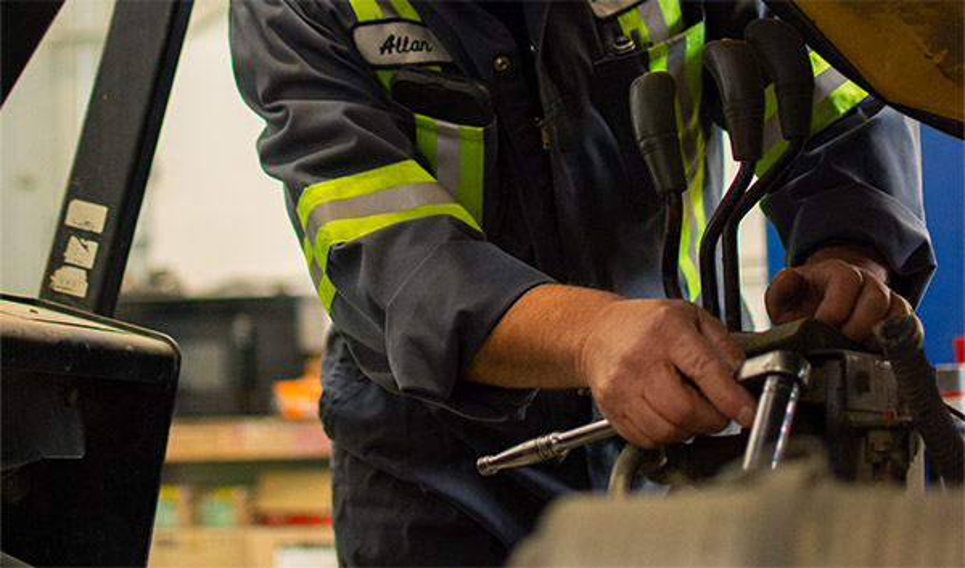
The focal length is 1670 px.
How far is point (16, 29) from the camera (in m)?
1.516
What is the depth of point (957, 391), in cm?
192.4
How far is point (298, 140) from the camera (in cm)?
167.6
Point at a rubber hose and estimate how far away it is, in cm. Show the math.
Position in the image: (922, 395)
Opposite edges: (891, 317), (959, 483)
Span in the image = √((959 - 891)² + (483 - 317)²) = 179 px
Real span ≈ 12.2 cm
Depth = focal length · real span / span in the image = 1670 · 12.2 / 179 = 113.8 cm
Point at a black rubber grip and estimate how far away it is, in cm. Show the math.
Position in the image: (785, 71)
Opposite edges: (767, 18), (806, 137)
Span in the image = √((806 - 767)² + (137 - 18)²) = 125 px
Real span ≈ 10.2 cm
Depth = focal length · real span / span in the image = 1670 · 10.2 / 125 = 136.3 cm
